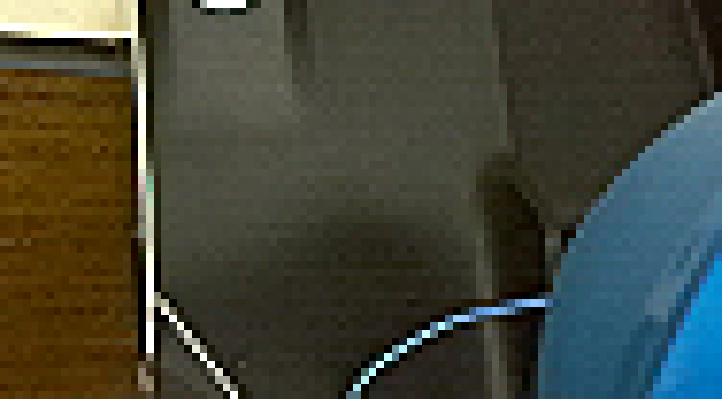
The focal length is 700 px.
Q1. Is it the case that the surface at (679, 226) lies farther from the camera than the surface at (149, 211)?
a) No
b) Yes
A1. a

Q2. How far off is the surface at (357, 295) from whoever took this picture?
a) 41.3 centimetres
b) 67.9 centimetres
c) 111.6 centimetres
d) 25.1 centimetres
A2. a

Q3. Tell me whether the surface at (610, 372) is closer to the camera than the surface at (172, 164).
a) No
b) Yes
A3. b

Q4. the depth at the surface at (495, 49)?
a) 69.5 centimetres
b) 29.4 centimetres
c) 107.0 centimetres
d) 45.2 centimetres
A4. d

